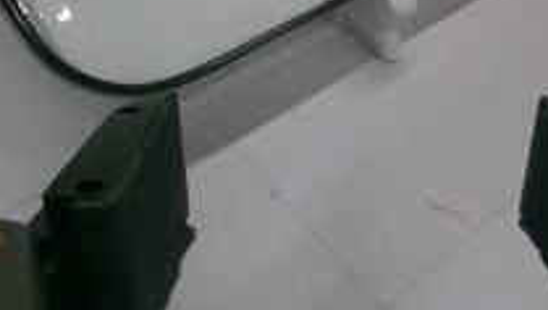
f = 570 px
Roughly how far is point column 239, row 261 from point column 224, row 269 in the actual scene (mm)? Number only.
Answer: 5
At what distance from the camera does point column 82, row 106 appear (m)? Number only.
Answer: 0.200
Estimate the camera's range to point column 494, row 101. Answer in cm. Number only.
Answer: 21.2
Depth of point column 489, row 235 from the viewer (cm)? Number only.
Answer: 17.8
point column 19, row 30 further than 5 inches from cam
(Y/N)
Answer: Y.
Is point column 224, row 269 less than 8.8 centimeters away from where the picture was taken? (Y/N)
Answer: N.
